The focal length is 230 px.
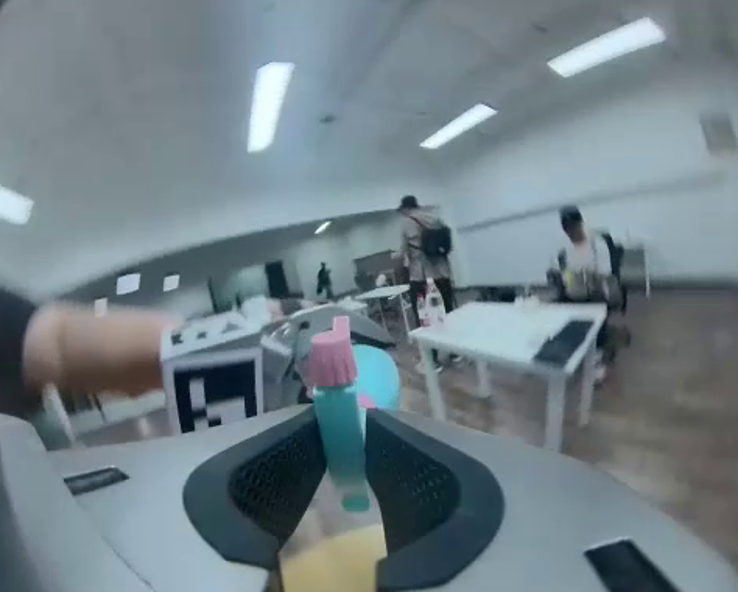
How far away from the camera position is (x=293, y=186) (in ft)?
12.873

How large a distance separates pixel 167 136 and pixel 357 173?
356.8 centimetres

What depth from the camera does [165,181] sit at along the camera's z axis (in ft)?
9.302

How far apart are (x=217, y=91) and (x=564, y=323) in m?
4.251

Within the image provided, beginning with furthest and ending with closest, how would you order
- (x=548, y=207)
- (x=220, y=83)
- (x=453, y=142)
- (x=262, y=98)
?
(x=453, y=142) → (x=548, y=207) → (x=220, y=83) → (x=262, y=98)

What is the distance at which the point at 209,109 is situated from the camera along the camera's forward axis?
7.870 feet

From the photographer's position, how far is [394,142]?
171.95 inches

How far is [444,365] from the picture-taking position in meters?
2.543

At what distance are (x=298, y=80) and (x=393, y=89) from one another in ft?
4.638

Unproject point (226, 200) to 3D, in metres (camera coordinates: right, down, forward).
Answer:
(-2.423, -1.636, 3.410)

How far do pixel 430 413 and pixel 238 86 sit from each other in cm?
436.5

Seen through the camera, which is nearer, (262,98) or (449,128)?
(262,98)

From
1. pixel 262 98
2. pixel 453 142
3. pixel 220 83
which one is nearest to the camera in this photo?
pixel 262 98

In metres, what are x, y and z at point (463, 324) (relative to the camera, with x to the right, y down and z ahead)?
(0.589, 0.182, 1.426)

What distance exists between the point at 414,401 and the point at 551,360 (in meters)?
1.551

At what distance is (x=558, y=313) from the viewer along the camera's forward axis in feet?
3.707

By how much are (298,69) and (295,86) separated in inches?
11.46

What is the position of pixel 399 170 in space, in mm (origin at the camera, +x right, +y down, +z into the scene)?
(727, -2850, 4947)

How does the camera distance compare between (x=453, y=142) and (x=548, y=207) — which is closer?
(x=548, y=207)

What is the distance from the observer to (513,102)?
10.072 ft

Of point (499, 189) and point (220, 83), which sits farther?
point (499, 189)

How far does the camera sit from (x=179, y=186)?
2.974m

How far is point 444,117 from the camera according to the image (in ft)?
11.876
